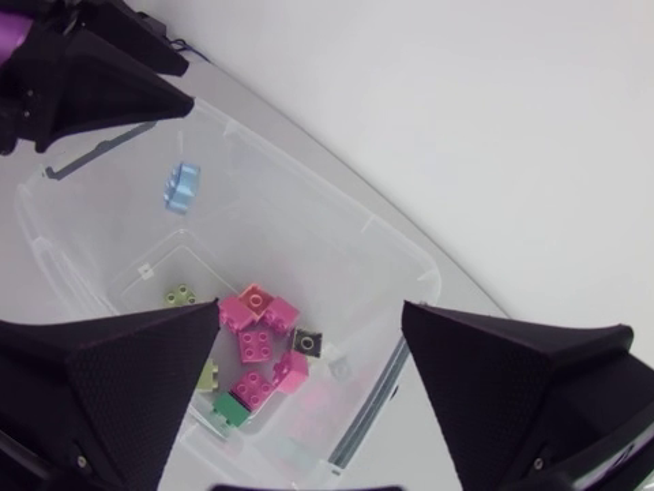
In this photo, of the surface at (458, 415) and the surface at (221, 160), the one closer to the camera is the surface at (458, 415).
From the look of it, the surface at (349, 70) is 0.448 m from the camera.
The nearer to the camera, of the surface at (526, 302) and the surface at (71, 302), is the surface at (71, 302).
Relative to the camera, the surface at (581, 229) sits at a depth of 0.327 m.
The distance separating the surface at (74, 89) and the surface at (581, 229) is roughly 0.523 m.
The distance separating the surface at (221, 160) and the surface at (526, 302) is roughly 0.499 m.
From the look of it, the surface at (74, 89) is 0.083 m from the camera.
